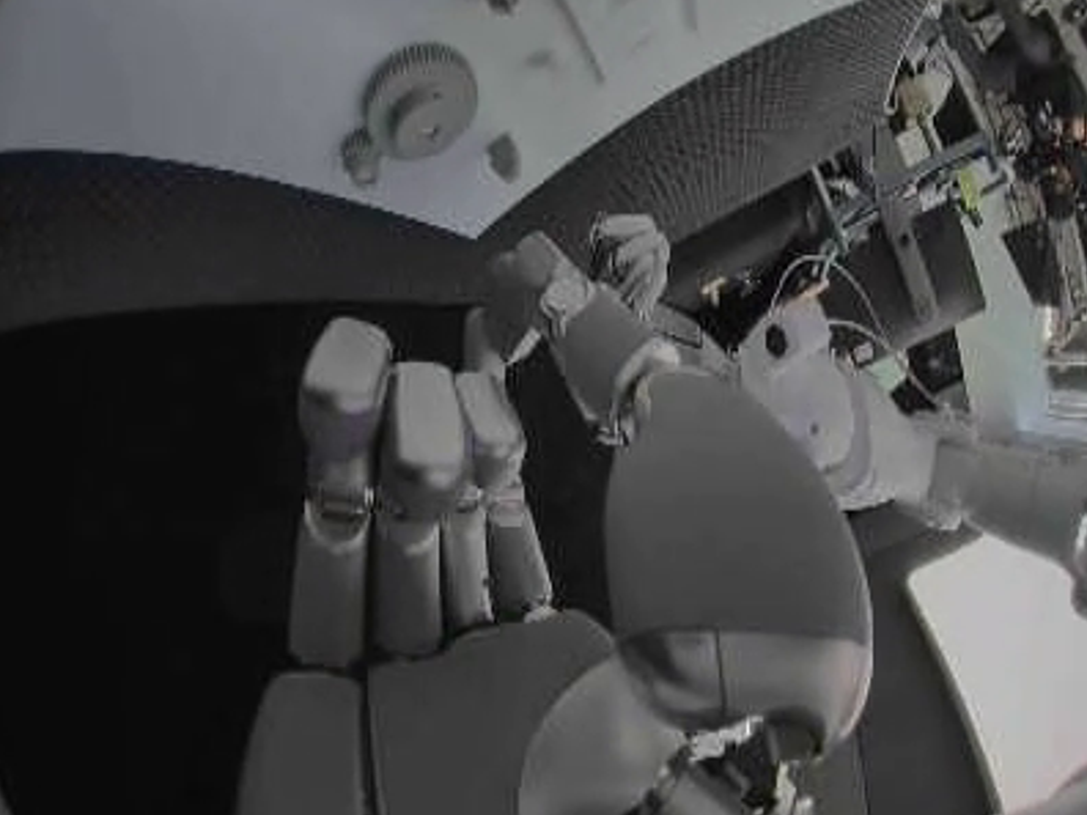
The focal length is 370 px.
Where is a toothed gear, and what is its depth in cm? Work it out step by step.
Location: (421, 100)
Endpoints: (421, 45), (421, 157)
Apparent size = 157 - 45 = 112 px
Real size: about 4.7 cm
Distance from the camera = focal length * real size / apparent size = 370 * 4.7 / 112 = 15.5 cm
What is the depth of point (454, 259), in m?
0.360
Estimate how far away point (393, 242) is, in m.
0.282
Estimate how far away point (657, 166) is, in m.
0.348
